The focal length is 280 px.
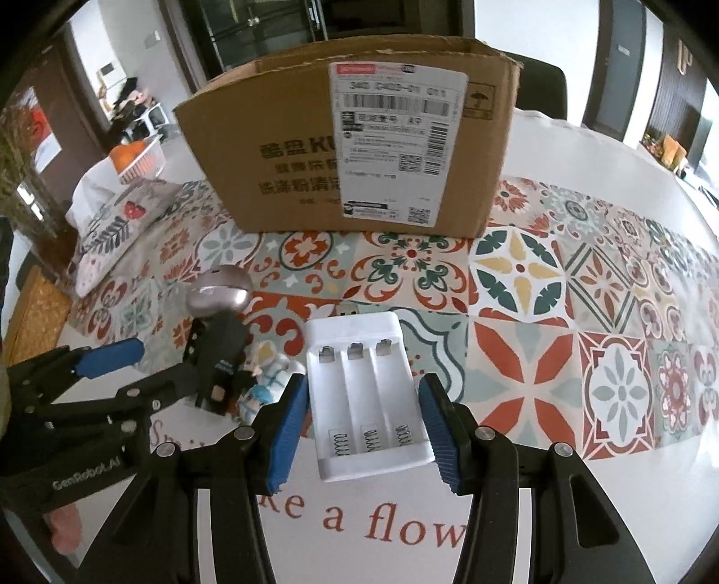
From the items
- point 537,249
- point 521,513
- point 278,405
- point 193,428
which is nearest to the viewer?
point 278,405

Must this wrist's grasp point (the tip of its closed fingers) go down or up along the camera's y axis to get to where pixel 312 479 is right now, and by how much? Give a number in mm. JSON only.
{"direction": "down", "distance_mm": 67}

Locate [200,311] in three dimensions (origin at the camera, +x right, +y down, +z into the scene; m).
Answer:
(-0.129, 0.002, 0.193)

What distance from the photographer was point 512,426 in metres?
0.14

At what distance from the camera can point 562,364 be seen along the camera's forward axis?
15.7cm

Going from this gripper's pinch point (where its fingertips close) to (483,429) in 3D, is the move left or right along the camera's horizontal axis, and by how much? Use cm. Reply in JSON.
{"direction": "right", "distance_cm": 3.6}

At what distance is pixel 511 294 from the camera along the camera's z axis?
7.45 inches

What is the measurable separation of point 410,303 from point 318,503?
0.491 feet

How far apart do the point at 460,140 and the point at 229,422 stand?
0.790 ft

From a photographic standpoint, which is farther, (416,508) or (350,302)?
(350,302)

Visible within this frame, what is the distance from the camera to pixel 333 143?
0.16m

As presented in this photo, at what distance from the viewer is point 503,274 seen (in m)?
0.20

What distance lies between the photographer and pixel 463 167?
15.7 centimetres

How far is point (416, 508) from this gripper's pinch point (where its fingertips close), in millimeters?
85

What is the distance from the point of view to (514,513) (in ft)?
0.14

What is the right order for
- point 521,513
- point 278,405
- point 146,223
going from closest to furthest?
point 278,405
point 521,513
point 146,223

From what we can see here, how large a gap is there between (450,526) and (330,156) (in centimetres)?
24.8

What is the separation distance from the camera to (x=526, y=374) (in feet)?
0.52

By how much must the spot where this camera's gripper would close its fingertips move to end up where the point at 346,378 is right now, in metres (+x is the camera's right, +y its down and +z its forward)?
(-0.009, -0.006, -0.010)

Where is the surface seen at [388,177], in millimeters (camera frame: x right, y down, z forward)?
(17, -92, 177)

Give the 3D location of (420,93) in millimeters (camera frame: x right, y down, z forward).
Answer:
(32, -120, 117)

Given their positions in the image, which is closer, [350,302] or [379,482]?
[379,482]

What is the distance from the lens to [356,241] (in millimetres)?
232

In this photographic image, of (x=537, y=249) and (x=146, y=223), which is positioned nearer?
(x=537, y=249)

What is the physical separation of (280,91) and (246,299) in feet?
0.49

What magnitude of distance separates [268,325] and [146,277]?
0.20 meters

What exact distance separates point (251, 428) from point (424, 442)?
0.06 metres
